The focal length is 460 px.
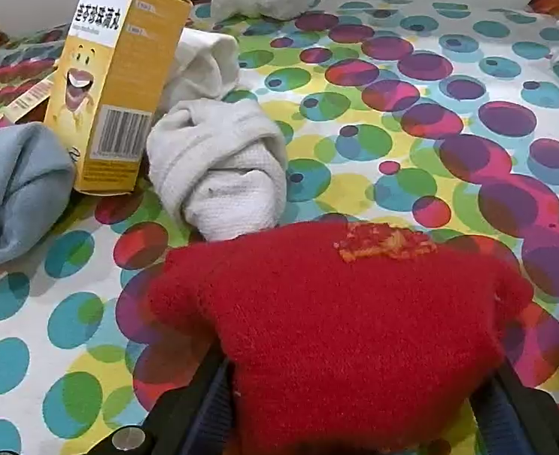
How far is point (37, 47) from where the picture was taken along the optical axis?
351 mm

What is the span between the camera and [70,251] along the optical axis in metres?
0.182

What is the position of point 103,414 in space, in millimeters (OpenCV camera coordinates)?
(-58, 59, 133)

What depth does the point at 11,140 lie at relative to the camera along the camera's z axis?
0.507 feet

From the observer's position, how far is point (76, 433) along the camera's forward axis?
129mm

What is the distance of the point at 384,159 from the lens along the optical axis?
187 millimetres

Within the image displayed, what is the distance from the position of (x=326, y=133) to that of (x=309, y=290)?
118 millimetres

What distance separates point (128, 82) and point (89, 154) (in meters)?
0.032

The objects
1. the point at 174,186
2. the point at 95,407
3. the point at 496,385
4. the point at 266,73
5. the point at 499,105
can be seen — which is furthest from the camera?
the point at 266,73

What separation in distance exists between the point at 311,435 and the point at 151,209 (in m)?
0.127

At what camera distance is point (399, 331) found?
3.55 inches

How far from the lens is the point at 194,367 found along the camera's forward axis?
0.140 metres

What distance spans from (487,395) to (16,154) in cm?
17.2

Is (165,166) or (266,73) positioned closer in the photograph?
(165,166)

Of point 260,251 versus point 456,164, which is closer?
point 260,251

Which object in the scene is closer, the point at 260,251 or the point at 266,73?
the point at 260,251

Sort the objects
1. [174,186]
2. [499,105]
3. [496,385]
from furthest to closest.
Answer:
1. [499,105]
2. [174,186]
3. [496,385]

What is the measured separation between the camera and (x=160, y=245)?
0.176m

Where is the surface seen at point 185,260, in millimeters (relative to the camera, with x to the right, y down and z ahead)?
(-25, 9, 121)

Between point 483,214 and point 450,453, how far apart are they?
9.0 cm

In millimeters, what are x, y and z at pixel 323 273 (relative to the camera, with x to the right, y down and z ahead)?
(10, 10, 103)

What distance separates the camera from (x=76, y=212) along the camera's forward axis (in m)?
0.198

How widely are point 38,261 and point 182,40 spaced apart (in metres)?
0.119
